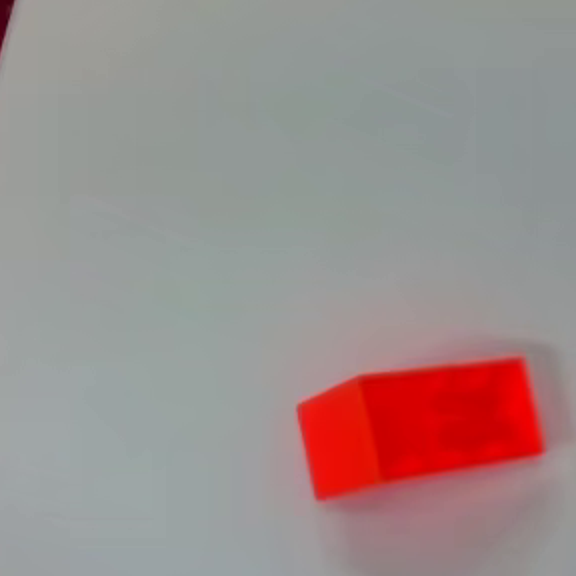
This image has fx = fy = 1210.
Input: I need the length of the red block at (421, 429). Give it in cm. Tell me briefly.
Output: Along its longest axis, the red block at (421, 429) measures 3.6 centimeters.
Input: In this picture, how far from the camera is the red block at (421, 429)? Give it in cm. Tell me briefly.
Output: The depth of the red block at (421, 429) is 17.7 centimeters.
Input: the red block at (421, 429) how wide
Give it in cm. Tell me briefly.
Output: The width of the red block at (421, 429) is 1.6 centimeters.
